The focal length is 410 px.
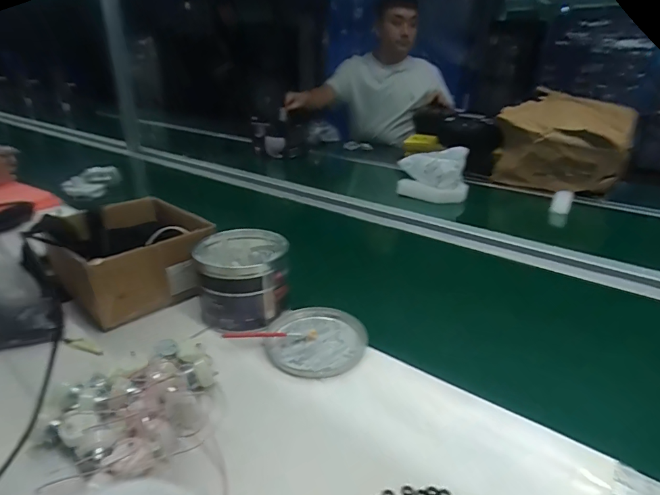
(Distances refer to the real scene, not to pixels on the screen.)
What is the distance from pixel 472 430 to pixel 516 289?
0.46 m

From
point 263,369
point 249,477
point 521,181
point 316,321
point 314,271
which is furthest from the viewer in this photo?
point 521,181

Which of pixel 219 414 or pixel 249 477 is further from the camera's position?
pixel 219 414

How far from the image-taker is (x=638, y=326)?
2.449 feet

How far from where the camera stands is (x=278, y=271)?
547 mm

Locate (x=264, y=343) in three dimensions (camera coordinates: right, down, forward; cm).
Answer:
(-8.5, 12.4, 53.1)

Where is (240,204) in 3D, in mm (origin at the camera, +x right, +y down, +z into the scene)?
(-309, -148, 1414)

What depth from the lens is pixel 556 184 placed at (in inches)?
45.38

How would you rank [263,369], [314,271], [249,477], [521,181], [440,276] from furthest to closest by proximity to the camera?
[521,181]
[314,271]
[440,276]
[263,369]
[249,477]

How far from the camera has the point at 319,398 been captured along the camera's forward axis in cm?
45.6

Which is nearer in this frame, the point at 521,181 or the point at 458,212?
the point at 458,212

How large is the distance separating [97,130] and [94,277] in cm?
152.2

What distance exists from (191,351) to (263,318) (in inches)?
4.18

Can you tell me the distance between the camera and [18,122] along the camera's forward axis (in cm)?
206.1

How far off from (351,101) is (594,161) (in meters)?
1.21

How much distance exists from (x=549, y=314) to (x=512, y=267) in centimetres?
11.6

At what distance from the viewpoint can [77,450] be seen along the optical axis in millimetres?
367

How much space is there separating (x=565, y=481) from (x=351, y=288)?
2.395 feet

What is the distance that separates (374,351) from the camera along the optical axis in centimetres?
52.2

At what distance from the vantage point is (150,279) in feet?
1.86

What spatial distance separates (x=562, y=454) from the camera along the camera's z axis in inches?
15.35

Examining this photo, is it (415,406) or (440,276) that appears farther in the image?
(440,276)

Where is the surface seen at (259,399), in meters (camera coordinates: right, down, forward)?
(-0.078, 0.169, 0.454)
